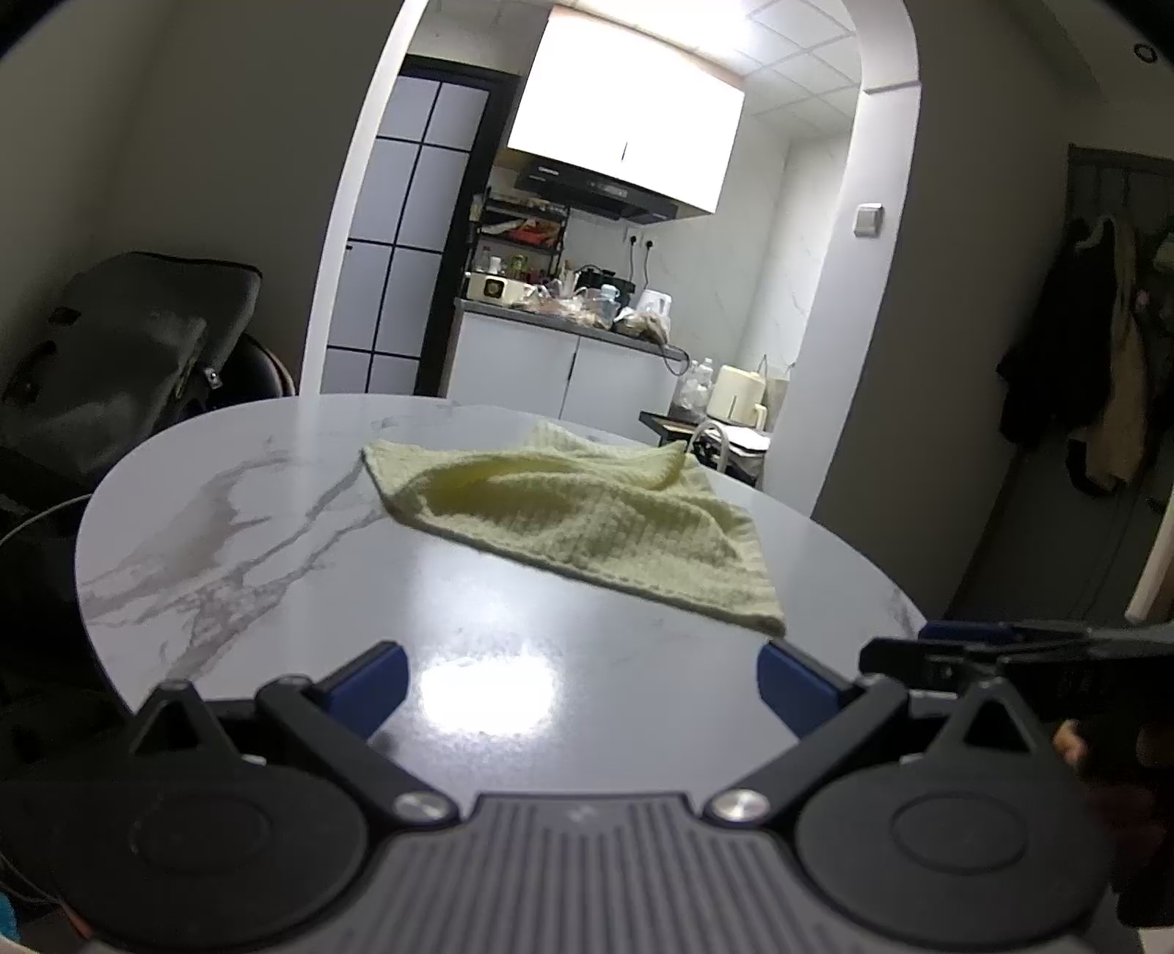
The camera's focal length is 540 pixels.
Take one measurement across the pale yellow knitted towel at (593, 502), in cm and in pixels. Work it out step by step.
True size ≈ 27.1 cm
Endpoints: (400, 446), (761, 552)
Size in the image = √((761 - 400)² + (552 - 446)²) = 376 px
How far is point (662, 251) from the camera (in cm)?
255.6
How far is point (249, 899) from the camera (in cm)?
3.7
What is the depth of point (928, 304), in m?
1.11
